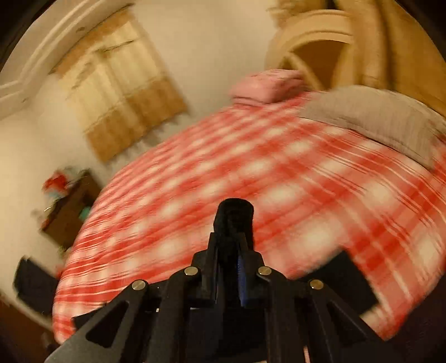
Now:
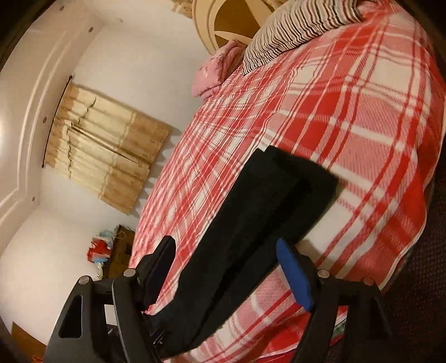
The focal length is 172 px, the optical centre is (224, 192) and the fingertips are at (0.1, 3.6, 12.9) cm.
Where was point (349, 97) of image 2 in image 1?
[400, 248]
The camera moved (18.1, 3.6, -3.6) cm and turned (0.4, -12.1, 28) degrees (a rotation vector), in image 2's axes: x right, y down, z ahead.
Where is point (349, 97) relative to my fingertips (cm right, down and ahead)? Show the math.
In image 1: (400, 248)
Lens distortion: too large to triangulate
Depth ~ 11.8 cm
Right of the camera ~ 12.7 cm
Down from the camera ~ -9.6 cm
From the fingertips = (right, down, depth) - fingertips = (12.7, -9.6, 11.8) - (0.1, 3.6, 12.9) = (12.6, -13.2, -1.1) cm
Would the fingertips close on that exact spot? no
